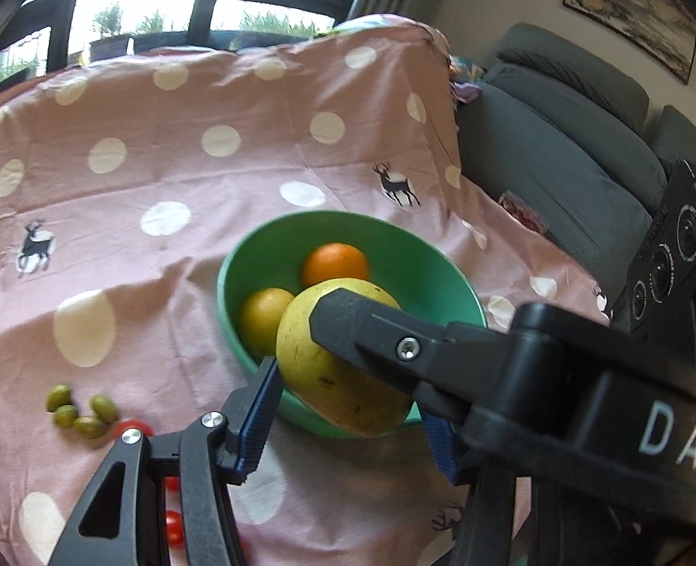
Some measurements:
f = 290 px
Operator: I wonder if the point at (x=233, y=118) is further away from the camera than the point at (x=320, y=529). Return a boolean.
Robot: True
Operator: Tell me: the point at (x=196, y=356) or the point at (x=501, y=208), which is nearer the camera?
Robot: The point at (x=196, y=356)
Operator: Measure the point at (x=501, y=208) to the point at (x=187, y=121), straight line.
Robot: 62.5 cm
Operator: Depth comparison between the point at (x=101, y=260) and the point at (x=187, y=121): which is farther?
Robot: The point at (x=187, y=121)
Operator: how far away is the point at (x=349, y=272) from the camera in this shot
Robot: 25.2 cm
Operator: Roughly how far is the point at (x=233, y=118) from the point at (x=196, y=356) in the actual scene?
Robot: 43.0 cm
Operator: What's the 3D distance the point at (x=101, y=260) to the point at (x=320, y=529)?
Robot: 32.7 cm
